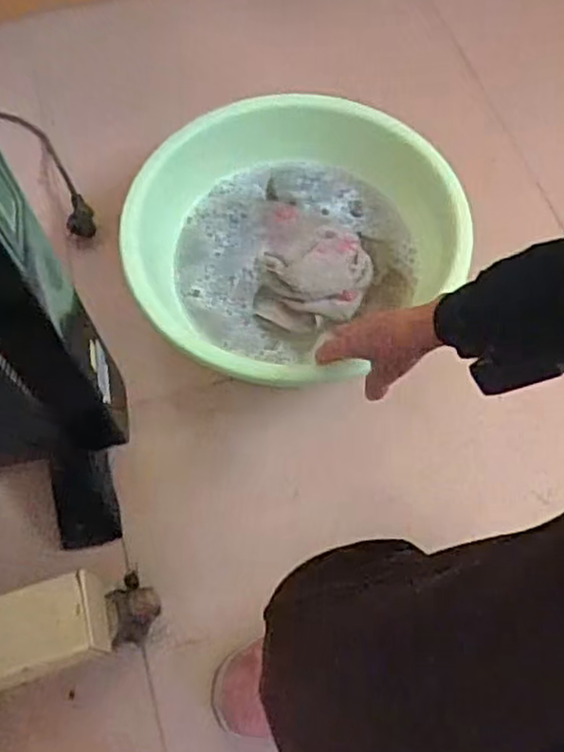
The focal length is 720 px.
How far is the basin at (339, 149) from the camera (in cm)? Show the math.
Opposite edges: (117, 239), (473, 239)
True span ≈ 40.9 cm
Apparent span = 473 − 117 = 356 px
Depth = focal length × true span / apparent span = 720 × 40.9 / 356 = 82.7 cm
